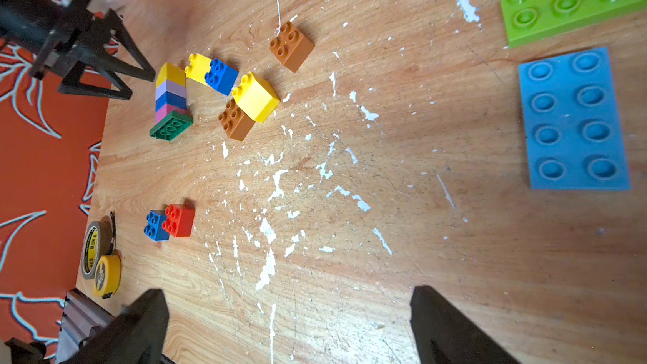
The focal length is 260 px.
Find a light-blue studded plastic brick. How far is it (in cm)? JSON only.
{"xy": [576, 158], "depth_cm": 12.3}
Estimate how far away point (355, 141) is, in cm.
20.8
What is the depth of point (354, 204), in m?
0.199
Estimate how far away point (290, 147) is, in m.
0.250
